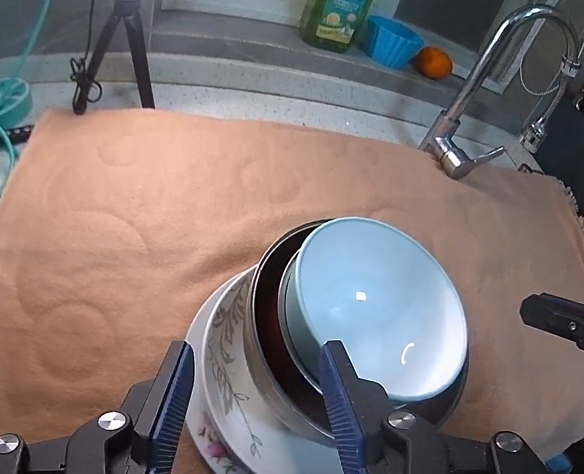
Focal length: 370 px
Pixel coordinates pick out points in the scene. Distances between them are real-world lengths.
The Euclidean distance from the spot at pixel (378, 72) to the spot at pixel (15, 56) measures 60.7 cm.
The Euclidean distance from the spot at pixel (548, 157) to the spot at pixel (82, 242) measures 87.6 cm.
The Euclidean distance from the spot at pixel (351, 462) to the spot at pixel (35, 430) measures 23.3 cm.
